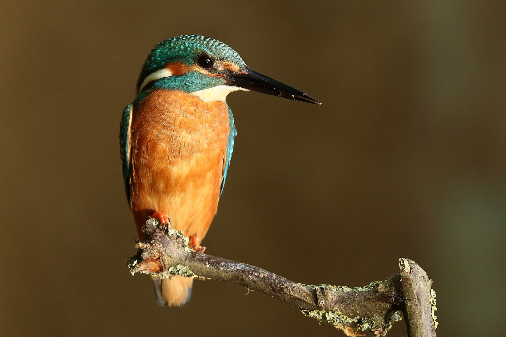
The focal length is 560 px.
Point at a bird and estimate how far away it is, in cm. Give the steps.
Location: (184, 140)
Opposite edges: (158, 301), (204, 37)
Apparent size = sqrt((204 - 158)**2 + (301 - 37)**2) = 268 px
Real size ~ 11.2 cm
Depth = focal length * real size / apparent size = 560 * 11.2 / 268 = 23.4 cm
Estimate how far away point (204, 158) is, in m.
0.234
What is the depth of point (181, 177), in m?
0.234
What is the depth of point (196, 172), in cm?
23.5
